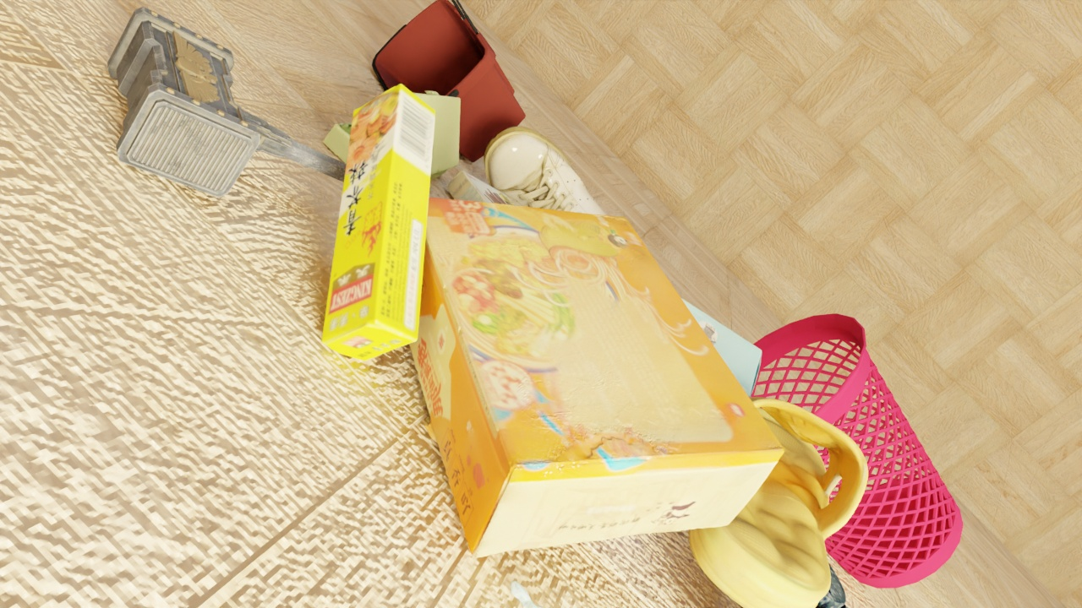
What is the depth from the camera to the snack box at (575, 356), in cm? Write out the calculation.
Opposite edges: (431, 431), (771, 431)
True span across the line of sight ≈ 18.3 cm
Apparent span = 771 − 431 = 340 px
Focal length ≈ 780 px
Depth = focal length × true span / apparent span = 780 × 18.3 / 340 = 42.0 cm
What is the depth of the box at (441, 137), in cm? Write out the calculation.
Opposite edges: (326, 135), (459, 159)
True span across the line of sight ≈ 11.7 cm
Apparent span = √((459 − 326)² + (159 − 135)²) = 135 px
Depth = focal length × true span / apparent span = 780 × 11.7 / 135 = 67.6 cm
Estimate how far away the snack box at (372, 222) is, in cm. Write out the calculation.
Opposite edges: (403, 84), (366, 360)
True span across the line of sight ≈ 14.6 cm
Apparent span = √((403 − 366)² + (360 − 84)²) = 278 px
Depth = focal length × true span / apparent span = 780 × 14.6 / 278 = 41.0 cm
